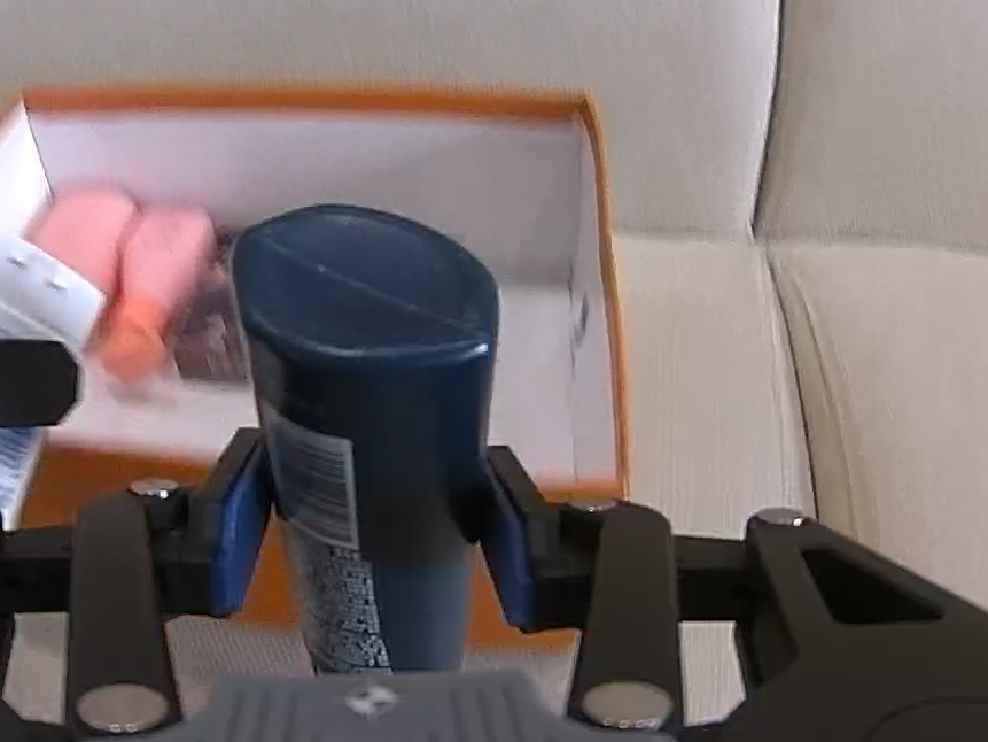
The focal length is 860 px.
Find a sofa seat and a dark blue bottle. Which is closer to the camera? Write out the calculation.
Sofa seat: pixel (966, 401), depth: about 36.4 cm
Dark blue bottle: pixel (370, 355), depth: about 9.2 cm
Compare the depths: 9.2 < 36.4
Answer: dark blue bottle
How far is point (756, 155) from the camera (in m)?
0.488
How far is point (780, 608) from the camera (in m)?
0.068
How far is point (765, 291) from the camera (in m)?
0.444
